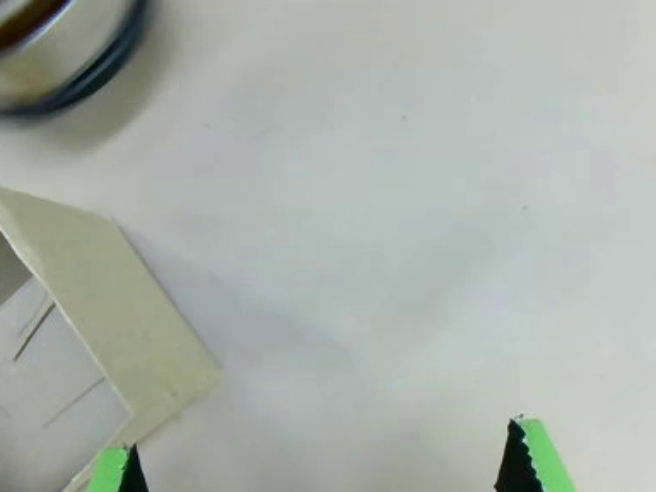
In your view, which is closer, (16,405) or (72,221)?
(72,221)

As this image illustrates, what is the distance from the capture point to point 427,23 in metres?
0.248

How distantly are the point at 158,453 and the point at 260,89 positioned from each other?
0.155 m

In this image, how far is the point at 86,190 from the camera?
0.251m

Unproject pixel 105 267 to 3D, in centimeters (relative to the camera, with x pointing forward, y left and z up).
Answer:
(19.9, 7.4, -0.6)

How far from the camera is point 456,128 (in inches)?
9.50

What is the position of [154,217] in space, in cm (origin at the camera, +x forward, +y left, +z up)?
(24.7, 7.1, 1.2)

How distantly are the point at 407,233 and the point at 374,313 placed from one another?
3.3cm

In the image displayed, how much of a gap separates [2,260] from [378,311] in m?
0.147

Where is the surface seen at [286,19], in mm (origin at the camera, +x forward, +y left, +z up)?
(253, 17, 97)

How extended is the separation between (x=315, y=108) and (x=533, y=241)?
10.1 centimetres

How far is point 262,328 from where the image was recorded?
0.781 feet

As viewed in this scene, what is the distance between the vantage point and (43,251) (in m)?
0.160

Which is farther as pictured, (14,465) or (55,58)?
(14,465)

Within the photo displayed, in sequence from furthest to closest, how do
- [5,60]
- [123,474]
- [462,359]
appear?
[462,359] > [5,60] > [123,474]

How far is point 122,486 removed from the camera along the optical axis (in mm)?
112

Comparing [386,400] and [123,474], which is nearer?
[123,474]

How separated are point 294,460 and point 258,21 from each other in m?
0.182

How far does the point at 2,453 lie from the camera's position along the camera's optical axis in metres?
0.240

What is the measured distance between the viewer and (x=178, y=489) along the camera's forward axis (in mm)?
233

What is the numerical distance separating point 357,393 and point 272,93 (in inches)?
4.93

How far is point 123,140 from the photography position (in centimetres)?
25.3

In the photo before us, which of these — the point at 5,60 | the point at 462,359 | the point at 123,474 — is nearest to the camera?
the point at 123,474
